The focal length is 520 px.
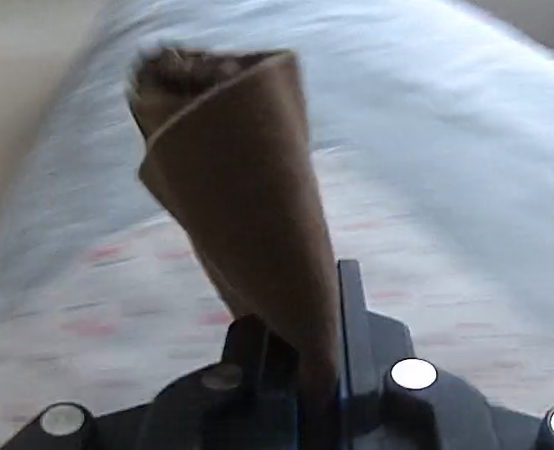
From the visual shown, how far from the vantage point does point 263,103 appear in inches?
2.71

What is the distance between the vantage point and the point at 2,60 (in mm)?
917

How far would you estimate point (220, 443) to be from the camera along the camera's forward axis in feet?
0.245

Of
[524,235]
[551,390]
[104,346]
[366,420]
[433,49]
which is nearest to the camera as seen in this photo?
[366,420]

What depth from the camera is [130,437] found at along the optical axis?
0.076 meters

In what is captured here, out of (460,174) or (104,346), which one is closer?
(104,346)

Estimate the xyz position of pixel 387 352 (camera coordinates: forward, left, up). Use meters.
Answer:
(0.091, -0.020, -0.024)

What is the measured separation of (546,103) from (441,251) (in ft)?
1.865

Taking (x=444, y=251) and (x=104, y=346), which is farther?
(x=444, y=251)

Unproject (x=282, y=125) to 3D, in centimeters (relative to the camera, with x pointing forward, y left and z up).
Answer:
(7.2, -0.1, 1.4)

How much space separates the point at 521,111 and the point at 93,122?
2.034ft

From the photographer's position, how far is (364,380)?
0.083m

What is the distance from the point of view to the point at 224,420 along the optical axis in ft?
0.260

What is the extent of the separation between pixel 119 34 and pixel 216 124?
0.380 metres

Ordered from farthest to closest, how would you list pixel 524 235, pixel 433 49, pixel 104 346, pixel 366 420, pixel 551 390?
pixel 433 49
pixel 524 235
pixel 551 390
pixel 104 346
pixel 366 420

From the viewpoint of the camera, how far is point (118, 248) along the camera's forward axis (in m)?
0.267

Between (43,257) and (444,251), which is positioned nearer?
(43,257)

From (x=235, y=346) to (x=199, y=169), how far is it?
38mm

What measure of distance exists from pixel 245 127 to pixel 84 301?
7.78 inches

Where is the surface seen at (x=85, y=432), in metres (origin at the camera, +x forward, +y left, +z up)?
(0.072, 0.030, -0.033)

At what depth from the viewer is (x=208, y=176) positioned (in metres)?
0.072

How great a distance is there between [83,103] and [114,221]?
0.110 m

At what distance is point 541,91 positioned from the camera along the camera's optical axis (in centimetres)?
82.1
